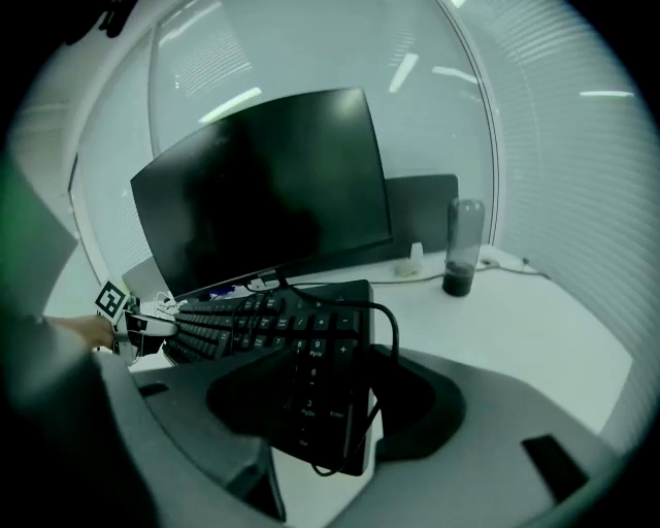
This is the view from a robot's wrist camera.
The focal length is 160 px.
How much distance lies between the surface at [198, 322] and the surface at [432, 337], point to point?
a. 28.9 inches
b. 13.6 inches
b.
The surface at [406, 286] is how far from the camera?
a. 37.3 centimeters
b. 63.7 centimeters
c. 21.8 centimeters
a.
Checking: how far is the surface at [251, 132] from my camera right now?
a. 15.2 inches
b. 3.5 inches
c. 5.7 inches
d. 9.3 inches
d.
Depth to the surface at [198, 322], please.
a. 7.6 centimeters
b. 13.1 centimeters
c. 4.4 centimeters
b.
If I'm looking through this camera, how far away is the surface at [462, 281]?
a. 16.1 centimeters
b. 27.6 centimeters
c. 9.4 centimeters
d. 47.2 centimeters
b.
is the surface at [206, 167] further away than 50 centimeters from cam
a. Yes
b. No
b.
